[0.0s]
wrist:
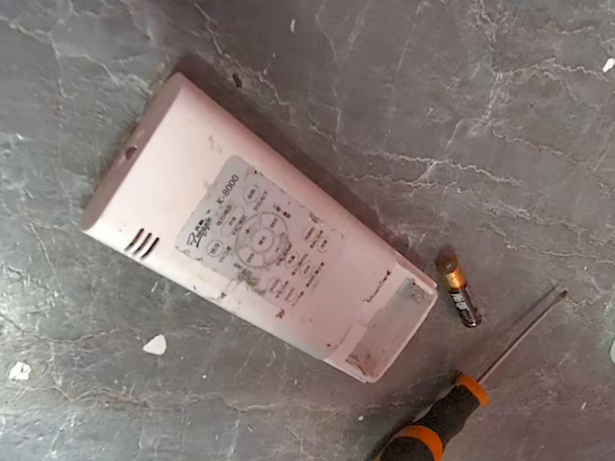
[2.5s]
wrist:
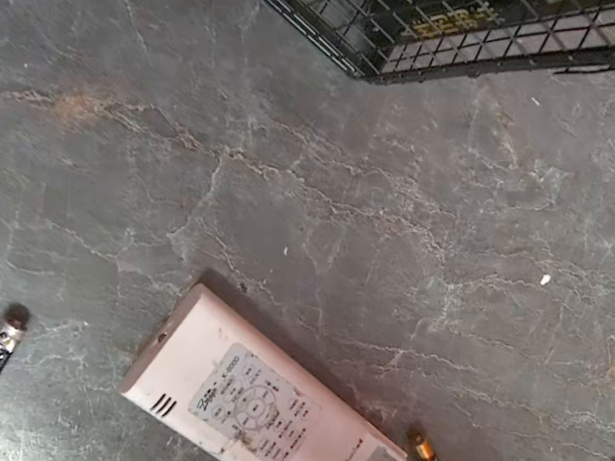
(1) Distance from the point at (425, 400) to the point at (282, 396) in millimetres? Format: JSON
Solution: {"answer_mm": 101}
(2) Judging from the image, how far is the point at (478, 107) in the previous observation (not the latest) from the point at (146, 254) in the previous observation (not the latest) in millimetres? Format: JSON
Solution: {"answer_mm": 154}
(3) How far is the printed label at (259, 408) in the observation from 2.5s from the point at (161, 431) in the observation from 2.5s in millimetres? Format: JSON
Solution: {"answer_mm": 47}
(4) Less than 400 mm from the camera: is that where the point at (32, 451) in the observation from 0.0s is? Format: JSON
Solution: {"answer": true}
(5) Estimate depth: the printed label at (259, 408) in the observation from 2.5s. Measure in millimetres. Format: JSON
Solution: {"answer_mm": 254}
